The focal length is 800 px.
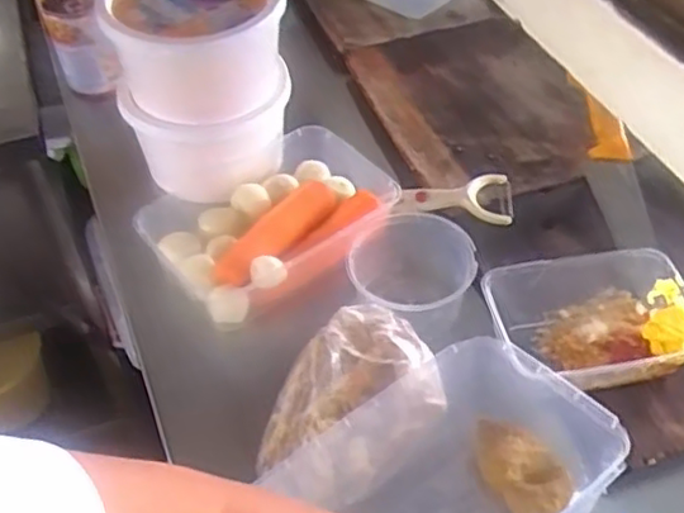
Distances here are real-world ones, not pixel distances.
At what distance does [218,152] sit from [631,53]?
2.105 feet

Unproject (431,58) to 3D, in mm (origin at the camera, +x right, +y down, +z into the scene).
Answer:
(114, -251, 1016)

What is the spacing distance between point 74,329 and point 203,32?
1.962 feet

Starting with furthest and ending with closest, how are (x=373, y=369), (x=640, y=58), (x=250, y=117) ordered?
1. (x=250, y=117)
2. (x=373, y=369)
3. (x=640, y=58)

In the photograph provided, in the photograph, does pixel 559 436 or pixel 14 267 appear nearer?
pixel 559 436

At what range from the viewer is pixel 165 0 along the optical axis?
2.438ft

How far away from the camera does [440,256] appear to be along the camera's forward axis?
75.5 cm

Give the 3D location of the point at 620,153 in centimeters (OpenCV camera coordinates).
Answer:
(29.2, -10.8, 83.5)

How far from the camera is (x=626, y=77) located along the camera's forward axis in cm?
18.8

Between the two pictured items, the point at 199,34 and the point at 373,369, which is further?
the point at 199,34

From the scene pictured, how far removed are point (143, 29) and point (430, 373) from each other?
1.301ft

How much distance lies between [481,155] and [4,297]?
709mm

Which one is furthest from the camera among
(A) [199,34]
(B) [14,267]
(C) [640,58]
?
(B) [14,267]

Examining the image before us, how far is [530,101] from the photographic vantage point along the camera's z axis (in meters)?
0.949

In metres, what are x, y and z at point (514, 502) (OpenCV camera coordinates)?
(0.127, 0.180, 0.583)

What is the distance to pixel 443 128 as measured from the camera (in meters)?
0.908

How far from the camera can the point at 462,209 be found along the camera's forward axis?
0.805 meters

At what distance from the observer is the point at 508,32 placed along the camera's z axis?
1.059 m

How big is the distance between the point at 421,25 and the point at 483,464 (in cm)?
63.9

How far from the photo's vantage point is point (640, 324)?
27.34 inches

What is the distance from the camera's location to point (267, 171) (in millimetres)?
846

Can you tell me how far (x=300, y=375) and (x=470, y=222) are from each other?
259 mm

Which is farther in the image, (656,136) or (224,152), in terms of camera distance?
(224,152)
